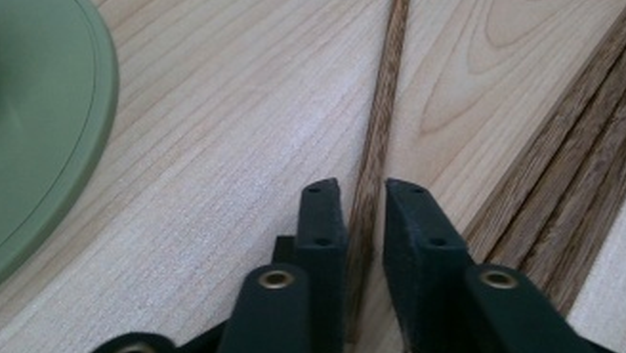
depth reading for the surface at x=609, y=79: 13.4cm.
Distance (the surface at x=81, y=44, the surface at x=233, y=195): 7.7cm.
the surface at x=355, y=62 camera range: 14.2cm.
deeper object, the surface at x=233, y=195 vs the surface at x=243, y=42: The surface at x=243, y=42.
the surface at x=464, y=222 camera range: 11.5cm.
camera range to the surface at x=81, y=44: 14.2cm.
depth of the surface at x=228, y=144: 12.8cm.
